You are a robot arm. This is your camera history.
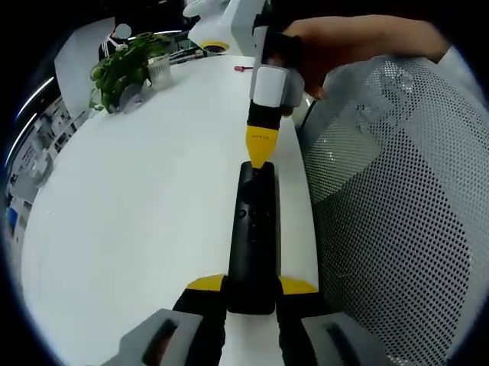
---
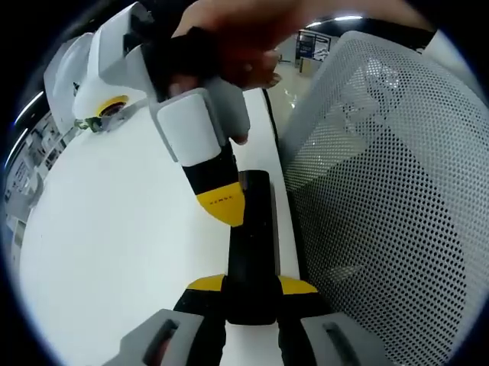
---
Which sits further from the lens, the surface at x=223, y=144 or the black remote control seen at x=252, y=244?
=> The black remote control seen at x=252, y=244.
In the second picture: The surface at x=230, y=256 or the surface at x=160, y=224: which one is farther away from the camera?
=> The surface at x=160, y=224.
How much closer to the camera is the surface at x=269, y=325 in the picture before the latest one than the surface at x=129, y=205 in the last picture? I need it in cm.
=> 7.3 cm.
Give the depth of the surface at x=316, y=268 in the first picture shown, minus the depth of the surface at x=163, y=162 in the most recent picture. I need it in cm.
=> -9.4 cm.
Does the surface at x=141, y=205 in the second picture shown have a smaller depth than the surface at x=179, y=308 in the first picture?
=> No.
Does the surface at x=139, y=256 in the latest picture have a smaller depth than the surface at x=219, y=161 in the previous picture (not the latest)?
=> Yes.
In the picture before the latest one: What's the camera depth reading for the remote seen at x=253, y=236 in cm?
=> About 13.4 cm.
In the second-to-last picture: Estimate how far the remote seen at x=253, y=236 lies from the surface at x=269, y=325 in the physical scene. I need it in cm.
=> About 8.1 cm.
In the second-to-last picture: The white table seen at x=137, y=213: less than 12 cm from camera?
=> No.
